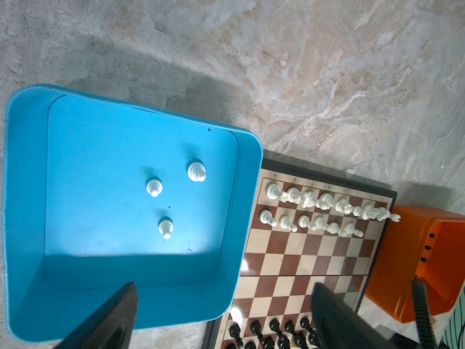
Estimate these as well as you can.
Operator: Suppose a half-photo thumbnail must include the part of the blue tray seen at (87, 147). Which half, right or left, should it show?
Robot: left
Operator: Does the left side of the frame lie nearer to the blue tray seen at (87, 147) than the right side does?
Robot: yes
